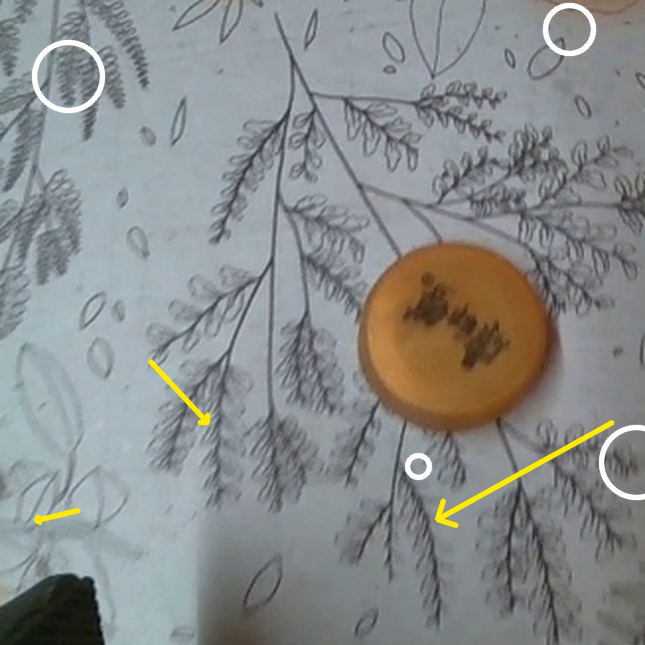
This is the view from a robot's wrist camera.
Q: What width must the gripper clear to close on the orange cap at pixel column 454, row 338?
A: 0.030 metres
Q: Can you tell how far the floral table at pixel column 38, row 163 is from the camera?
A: 0.139 metres
